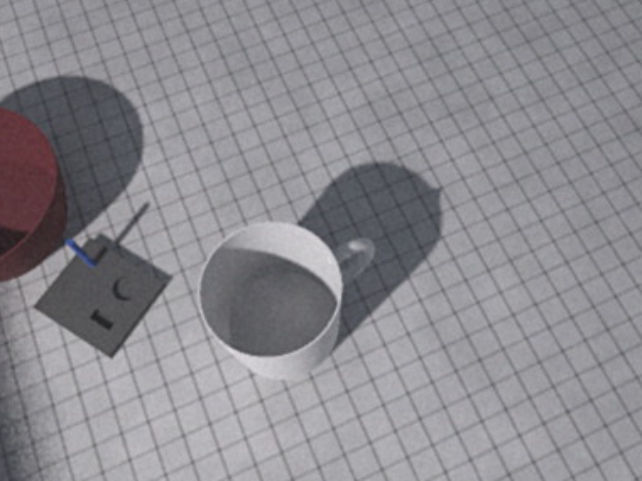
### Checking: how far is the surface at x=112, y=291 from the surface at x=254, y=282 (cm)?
11.6 centimetres

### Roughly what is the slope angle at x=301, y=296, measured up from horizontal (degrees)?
0°

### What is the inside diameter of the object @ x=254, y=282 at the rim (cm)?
9.7 centimetres

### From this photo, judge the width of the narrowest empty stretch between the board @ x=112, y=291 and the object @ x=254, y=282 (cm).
6.0 centimetres

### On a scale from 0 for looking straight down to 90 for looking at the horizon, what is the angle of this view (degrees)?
22°

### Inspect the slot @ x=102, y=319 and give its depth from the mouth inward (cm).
0.6 centimetres

